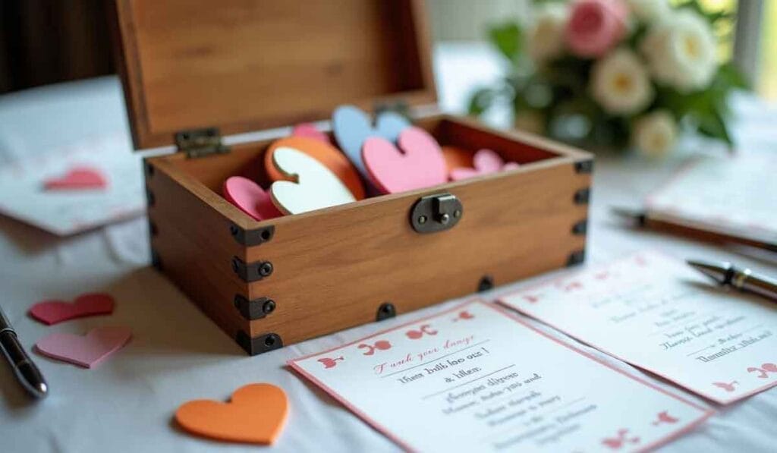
Query: What is the true length of the metal latch at [435, 213], not its size in pixels?
Result: 3.0 centimetres.
Query: Tell me the distance between the camera and the metal latch at [435, 213].
Result: 72.6 centimetres.
Query: Let me know the depth of the blue paper heart at [362, 130].
Result: 83.6 centimetres.
Query: teleop here, will the blue paper heart at [362, 130] fit between the pads at 10 centimetres open?
Result: Yes.
Query: Guess the length of the heart cutout on table at [238, 416].
Result: 5.3 centimetres.
